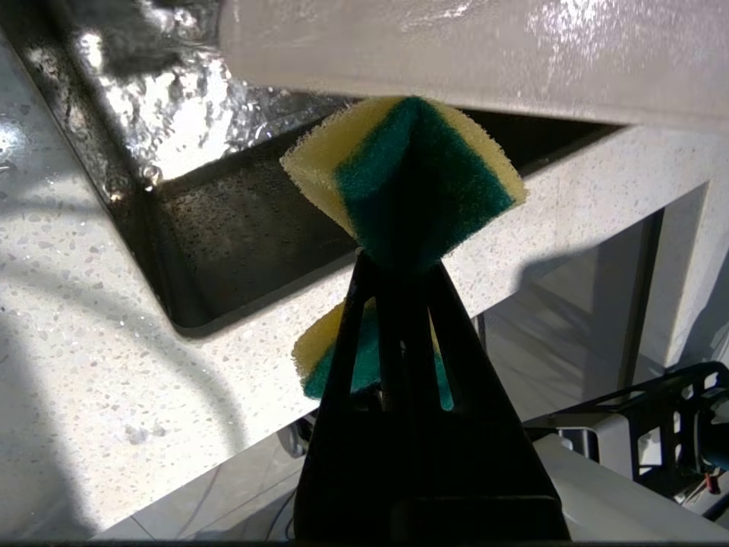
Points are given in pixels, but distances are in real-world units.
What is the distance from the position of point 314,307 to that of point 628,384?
0.572 metres

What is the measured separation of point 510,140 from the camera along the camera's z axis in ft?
1.327

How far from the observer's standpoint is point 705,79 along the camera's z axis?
0.859 ft

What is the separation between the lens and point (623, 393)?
593 millimetres

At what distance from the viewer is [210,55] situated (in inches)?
16.18

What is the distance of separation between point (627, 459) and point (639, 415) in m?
0.051

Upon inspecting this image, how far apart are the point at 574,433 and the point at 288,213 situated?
39.5cm

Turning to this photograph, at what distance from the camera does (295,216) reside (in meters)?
0.384

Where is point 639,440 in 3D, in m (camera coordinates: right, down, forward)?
(0.321, 0.195, 0.576)

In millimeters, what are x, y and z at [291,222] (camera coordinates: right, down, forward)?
(-56, -38, 375)

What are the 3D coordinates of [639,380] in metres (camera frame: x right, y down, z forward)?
(0.373, 0.145, 0.673)

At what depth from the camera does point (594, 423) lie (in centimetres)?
54.1

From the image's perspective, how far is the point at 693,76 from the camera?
0.852 ft

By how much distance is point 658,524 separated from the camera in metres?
0.411

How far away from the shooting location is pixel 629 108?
0.849 ft
